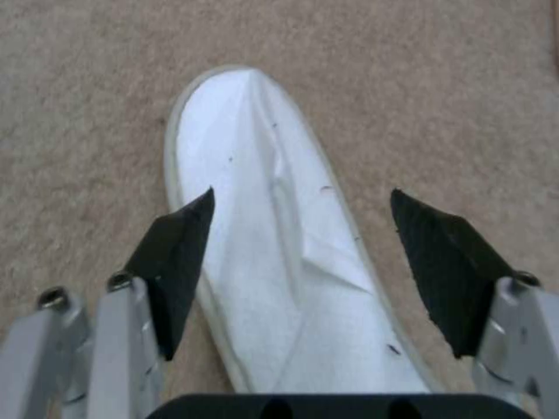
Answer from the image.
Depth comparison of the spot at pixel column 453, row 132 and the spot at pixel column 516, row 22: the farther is the spot at pixel column 516, row 22.
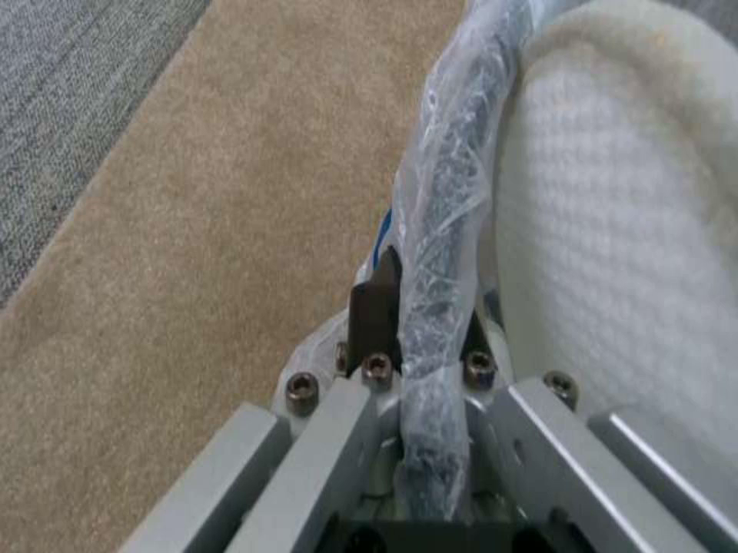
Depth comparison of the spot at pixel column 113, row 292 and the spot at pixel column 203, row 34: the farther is the spot at pixel column 203, row 34.
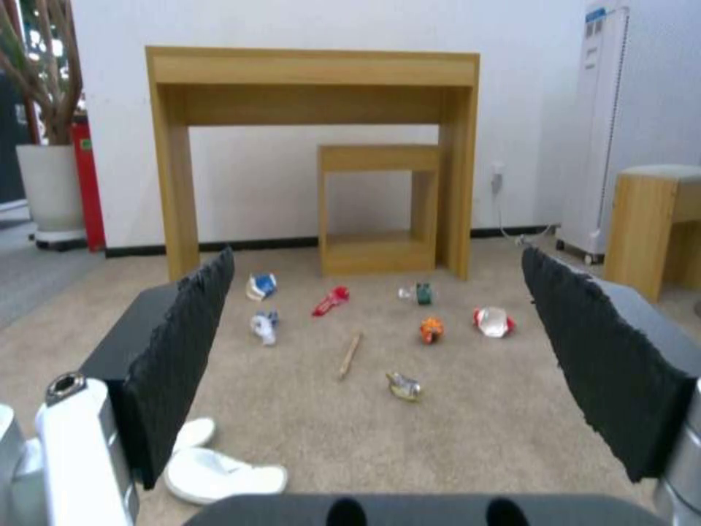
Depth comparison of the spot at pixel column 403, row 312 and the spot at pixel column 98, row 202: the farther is the spot at pixel column 98, row 202.
